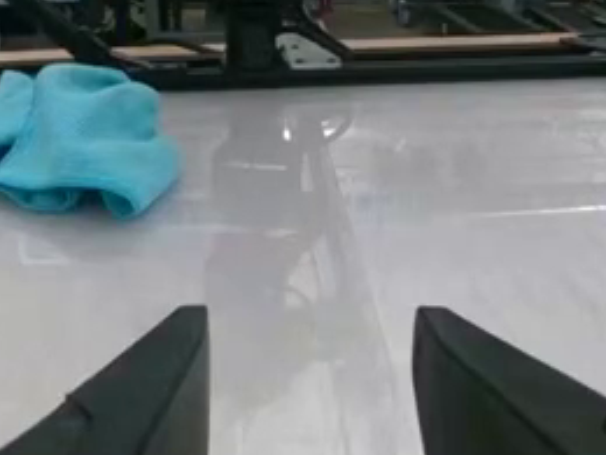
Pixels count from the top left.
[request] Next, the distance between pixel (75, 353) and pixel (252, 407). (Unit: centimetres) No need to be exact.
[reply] Just about 9 cm.
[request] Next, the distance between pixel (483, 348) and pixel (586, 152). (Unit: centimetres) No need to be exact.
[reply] Just about 51 cm.
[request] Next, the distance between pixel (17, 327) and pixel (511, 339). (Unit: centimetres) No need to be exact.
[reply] Just about 24 cm.
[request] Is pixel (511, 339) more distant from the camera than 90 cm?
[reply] no
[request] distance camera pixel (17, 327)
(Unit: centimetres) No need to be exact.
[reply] It's about 38 cm away.
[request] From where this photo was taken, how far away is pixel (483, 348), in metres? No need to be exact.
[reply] About 0.09 m.
